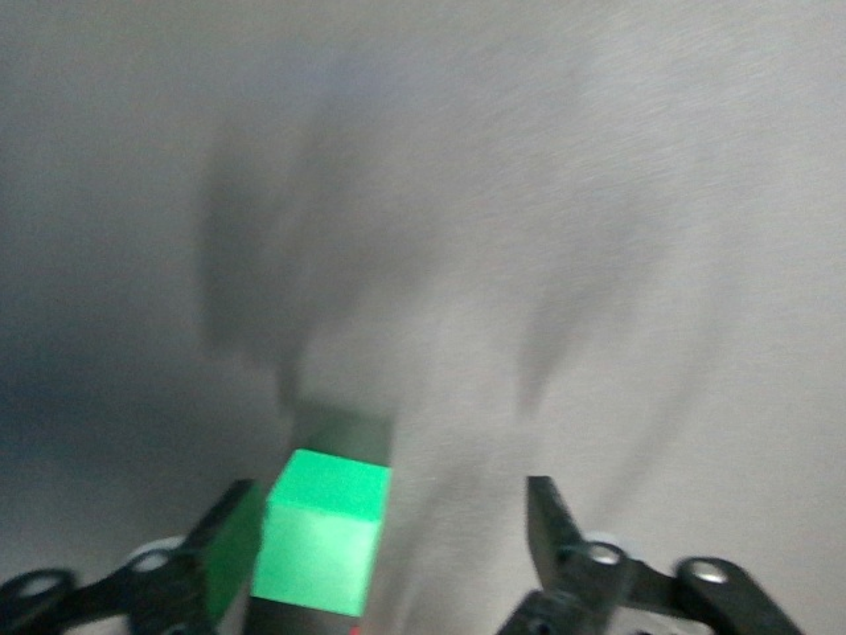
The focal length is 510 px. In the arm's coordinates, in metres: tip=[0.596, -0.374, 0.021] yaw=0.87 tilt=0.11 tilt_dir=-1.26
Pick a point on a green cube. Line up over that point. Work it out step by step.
Green cube: pixel (324, 515)
Spot straight below the gripper: (403, 478)
Error right in the picture ≈ -0.019 m
Error up in the picture ≈ 0.006 m, ignoring height (the point only appears below the landing spot because of the viewpoint)
Picture right, in the arm's axes = (cos(yaw), sin(yaw)) = (cos(0.87), sin(0.87)) = (0.645, 0.764)
Picture up, in the arm's axes = (-sin(yaw), cos(yaw)) = (-0.764, 0.645)
Move = error right × picture right + error up × picture up = -0.019 × (0.645, 0.764) + 0.006 × (-0.764, 0.645) = (-0.017, -0.011) m
Goal = tip + move = (0.596, -0.374) + (-0.017, -0.011) = (0.579, -0.385) m
Length of the move = √((-0.017)² + (-0.011)²) = 0.02025 m
Lined up before the move (within 0.02 m)? 0.02025 ≥ 0.02, so no
